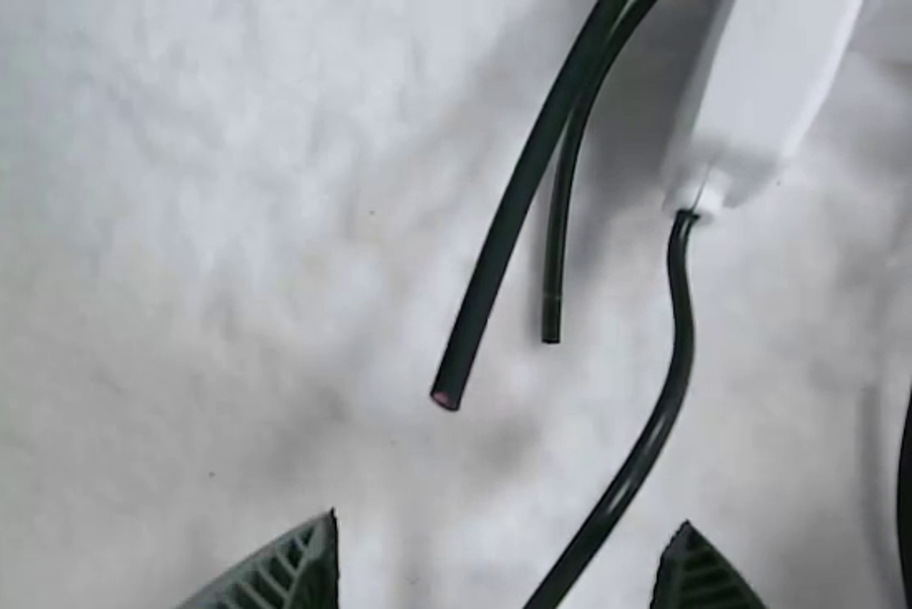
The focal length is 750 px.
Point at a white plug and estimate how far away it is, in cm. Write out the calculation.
Position in the image: (770, 58)
Opposite edges: (691, 77), (811, 122)
Apparent size = sqrt((811 - 691)^2 + (122 - 77)^2) = 128 px
Actual size: about 2.0 cm
Depth = focal length * actual size / apparent size = 750 * 2.0 / 128 = 11.7 cm
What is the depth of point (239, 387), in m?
0.16
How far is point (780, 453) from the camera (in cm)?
14.9
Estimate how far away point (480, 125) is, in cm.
15.2
